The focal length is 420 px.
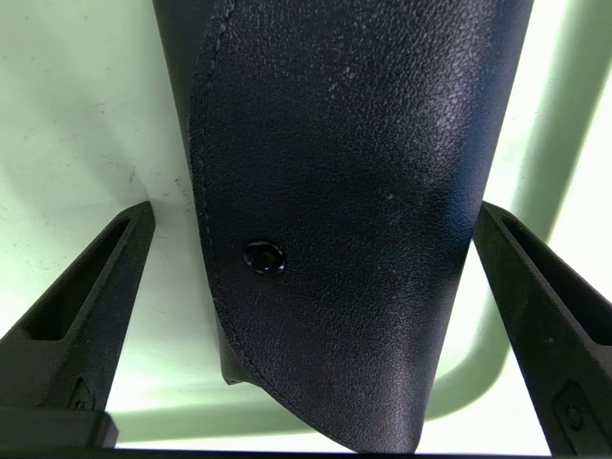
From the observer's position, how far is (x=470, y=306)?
0.514 ft

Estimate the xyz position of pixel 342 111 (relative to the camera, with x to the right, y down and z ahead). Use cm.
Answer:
(0.6, -2.1, 7.6)

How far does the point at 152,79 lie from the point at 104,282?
54mm

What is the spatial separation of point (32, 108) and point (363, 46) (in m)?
0.089

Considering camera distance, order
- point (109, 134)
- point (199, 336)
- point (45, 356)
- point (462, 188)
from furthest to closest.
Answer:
point (199, 336)
point (109, 134)
point (462, 188)
point (45, 356)

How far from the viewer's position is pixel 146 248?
4.57 inches

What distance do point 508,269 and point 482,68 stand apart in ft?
0.158

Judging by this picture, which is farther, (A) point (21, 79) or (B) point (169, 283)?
(B) point (169, 283)

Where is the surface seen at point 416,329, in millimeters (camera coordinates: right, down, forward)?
(28, 26, 108)

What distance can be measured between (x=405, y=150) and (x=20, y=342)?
0.077m

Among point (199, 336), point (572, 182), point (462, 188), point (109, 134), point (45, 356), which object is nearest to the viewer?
point (45, 356)

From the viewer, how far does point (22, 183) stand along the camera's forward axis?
0.375 feet

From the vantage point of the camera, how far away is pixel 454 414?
0.179 meters

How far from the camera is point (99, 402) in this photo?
0.079 metres

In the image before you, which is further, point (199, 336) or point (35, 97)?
point (199, 336)

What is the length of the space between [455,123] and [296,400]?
94 millimetres

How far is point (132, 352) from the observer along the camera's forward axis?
0.511ft

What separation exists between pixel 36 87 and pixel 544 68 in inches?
5.16

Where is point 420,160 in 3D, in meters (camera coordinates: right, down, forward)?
(0.022, -0.013, 0.081)

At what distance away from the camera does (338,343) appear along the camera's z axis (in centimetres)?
11.0

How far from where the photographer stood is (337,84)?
0.070 meters

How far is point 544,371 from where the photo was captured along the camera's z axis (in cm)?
8.6
